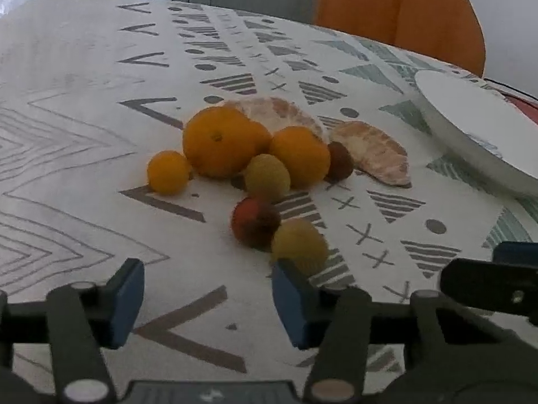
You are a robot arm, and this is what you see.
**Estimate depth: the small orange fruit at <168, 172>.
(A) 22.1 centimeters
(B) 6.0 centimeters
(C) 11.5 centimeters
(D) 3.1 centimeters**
(A) 22.1 centimeters

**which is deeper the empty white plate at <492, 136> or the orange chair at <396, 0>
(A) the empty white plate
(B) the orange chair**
(B) the orange chair

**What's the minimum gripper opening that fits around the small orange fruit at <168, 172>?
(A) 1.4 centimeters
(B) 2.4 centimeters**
(B) 2.4 centimeters

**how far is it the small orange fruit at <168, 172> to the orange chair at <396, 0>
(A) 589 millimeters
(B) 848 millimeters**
(B) 848 millimeters

